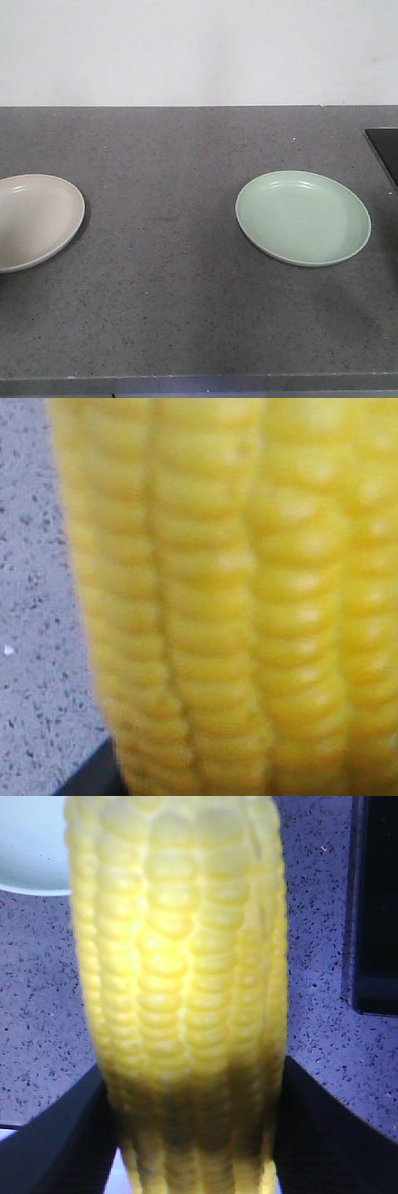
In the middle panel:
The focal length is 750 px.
Input: Range to the corn cob at [256, 594]?
Output: 79 mm
Input: Point [225, 510] — depth?
Output: 75 mm
Input: Where along the depth axis is point [302, 486], counting from the camera?
Output: 74 mm
Input: distance camera point [273, 762]
Output: 87 mm
Input: Depth reading at point [145, 555]?
Output: 79 mm
